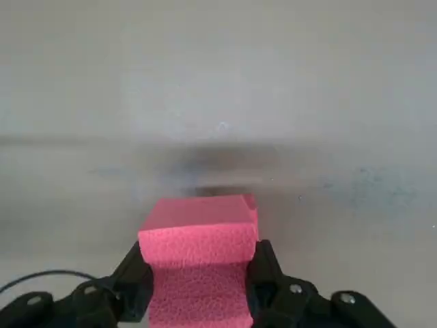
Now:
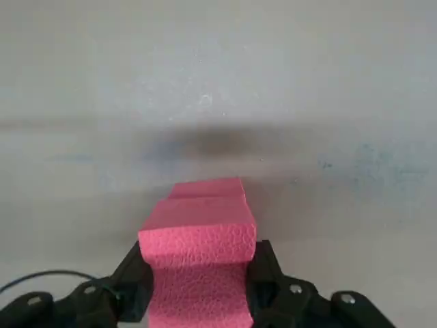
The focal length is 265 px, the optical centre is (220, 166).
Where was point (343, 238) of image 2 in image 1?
[342, 251]
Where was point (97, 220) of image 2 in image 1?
[121, 227]
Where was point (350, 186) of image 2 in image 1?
[348, 204]
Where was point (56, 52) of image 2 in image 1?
[95, 79]
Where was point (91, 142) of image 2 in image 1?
[119, 157]
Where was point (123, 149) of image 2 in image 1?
[147, 165]
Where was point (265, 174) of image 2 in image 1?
[272, 190]
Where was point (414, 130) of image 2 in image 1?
[404, 156]
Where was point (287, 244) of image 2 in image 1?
[290, 255]
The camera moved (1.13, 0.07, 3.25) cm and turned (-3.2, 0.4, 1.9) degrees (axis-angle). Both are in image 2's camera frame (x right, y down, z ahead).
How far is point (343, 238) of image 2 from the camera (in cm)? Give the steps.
In image 1: (342, 251)
Lens distortion: small
Without the rotation = (342, 251) rotated by (3.2, -0.4, -1.9) degrees = (340, 231)
Disparity in y = 231 − 238 = -7 px, too small to triangulate
Depth by eye ≈ 26.4 cm
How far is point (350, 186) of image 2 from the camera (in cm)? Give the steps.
In image 1: (348, 204)
Lens distortion: small
Without the rotation = (348, 204) rotated by (3.2, -0.4, -1.9) degrees = (346, 185)
Disparity in x = 346 − 350 = -4 px, too small to triangulate
Depth by eye ≈ 25.4 cm
